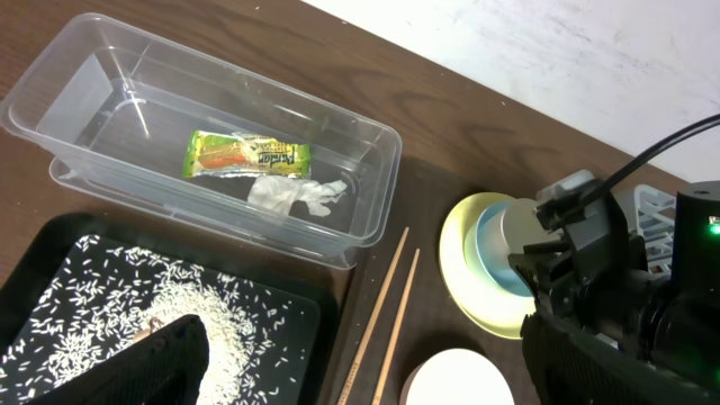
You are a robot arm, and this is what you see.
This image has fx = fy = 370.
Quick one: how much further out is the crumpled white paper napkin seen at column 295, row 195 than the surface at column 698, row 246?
Close to 190 mm.
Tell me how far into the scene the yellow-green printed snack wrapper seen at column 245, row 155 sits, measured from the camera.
It's about 411 mm away.
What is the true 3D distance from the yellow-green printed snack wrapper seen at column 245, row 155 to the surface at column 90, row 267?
About 183 mm.
